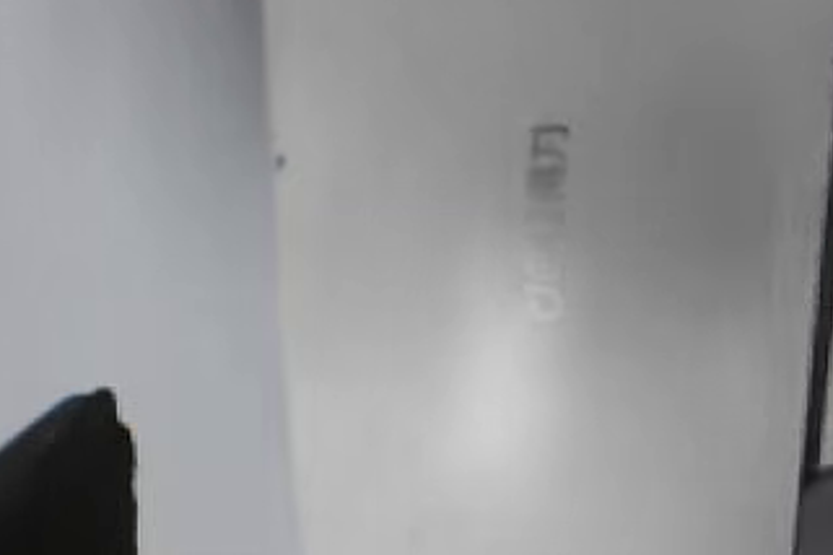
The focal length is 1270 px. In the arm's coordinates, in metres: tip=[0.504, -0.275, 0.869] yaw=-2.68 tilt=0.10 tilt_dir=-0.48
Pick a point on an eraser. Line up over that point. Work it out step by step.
Eraser: at (554, 130)
Where the gripper would land: (516, 318)
Error right in the picture ≈ 0.004 m
Error up in the picture ≈ 0.023 m
Picture right, in the arm's axes = (cos(yaw), sin(yaw)) = (cos(-2.68), sin(-2.68)) = (-0.895, -0.445)
Picture up, in the arm's axes = (-sin(yaw), cos(yaw)) = (0.445, -0.895)
Move = error right * picture right + error up * picture up = 0.004 * (-0.895, -0.445) + 0.023 * (0.445, -0.895) = (0.007, -0.022) m
Target = tip + move = (0.504, -0.275) + (0.007, -0.022) = (0.511, -0.297) m
Distance to move = sqrt(0.007^2 + (-0.022)^2) = 0.023 m
Lined up before the move (within 0.02 m)? 0.023 >= 0.02, so no
